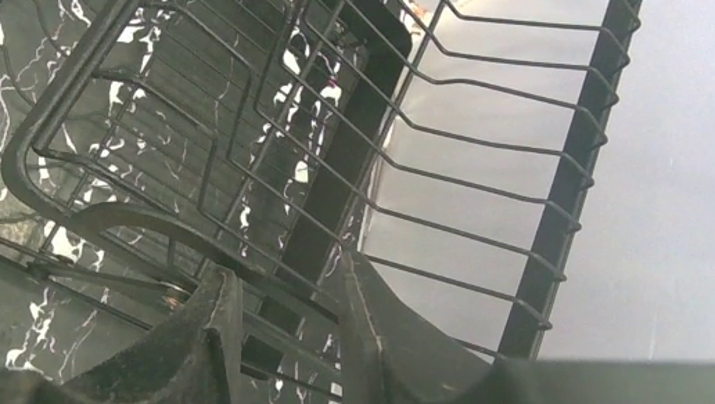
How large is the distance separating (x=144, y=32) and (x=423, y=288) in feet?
0.954

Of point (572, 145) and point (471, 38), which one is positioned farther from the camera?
point (471, 38)

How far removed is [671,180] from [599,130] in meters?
0.118

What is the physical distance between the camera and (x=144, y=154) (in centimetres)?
39.3

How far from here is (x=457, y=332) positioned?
460 mm

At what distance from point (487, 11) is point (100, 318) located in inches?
15.86

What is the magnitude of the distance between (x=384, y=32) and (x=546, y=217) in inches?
11.25

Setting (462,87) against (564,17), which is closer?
(564,17)

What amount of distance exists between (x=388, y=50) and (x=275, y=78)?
0.375 feet

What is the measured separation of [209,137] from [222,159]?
0.020m

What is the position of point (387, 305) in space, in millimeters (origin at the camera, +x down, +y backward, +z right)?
(18, -106, 5)

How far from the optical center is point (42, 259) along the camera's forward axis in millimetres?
344

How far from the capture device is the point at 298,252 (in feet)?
1.531

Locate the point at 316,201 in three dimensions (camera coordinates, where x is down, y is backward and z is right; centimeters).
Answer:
(-0.1, -48.3, -3.4)

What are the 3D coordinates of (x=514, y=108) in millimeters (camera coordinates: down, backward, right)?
(-74, -483, 122)

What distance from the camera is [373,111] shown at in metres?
0.516

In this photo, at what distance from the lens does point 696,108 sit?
379 mm

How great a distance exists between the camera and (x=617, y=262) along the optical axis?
0.387 meters

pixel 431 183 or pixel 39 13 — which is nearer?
pixel 39 13

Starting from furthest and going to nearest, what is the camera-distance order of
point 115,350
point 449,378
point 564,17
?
point 564,17 > point 115,350 > point 449,378

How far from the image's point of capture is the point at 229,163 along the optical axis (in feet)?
1.425

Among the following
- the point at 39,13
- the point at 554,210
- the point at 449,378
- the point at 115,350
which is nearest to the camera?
the point at 449,378

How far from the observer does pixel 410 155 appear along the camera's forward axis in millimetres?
554
